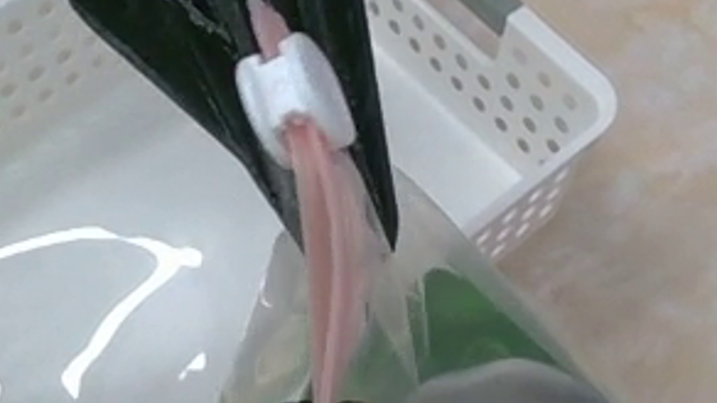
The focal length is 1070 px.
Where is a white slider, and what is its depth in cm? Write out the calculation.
Position in the image: (288, 82)
Opposite edges: (251, 120), (337, 82)
Size in pixels = √((337 − 251)² + (120 − 82)²) = 94 px
True size ≈ 1.3 cm
Distance = focal length × true size ÷ size in pixels = 1070 × 1.3 ÷ 94 = 14.8 cm
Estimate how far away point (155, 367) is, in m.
0.455
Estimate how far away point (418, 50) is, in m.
0.504
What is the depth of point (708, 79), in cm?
52.8
